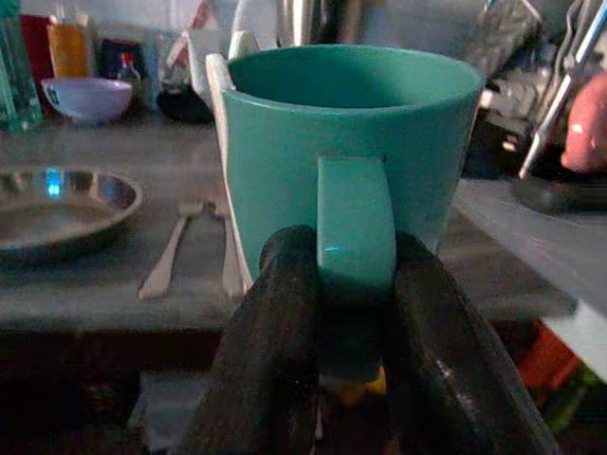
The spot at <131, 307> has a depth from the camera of 247 mm.
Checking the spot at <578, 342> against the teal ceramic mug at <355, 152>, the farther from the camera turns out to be the spot at <578, 342>.
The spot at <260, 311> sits 63 mm from the camera.
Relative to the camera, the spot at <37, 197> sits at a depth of 346 mm.
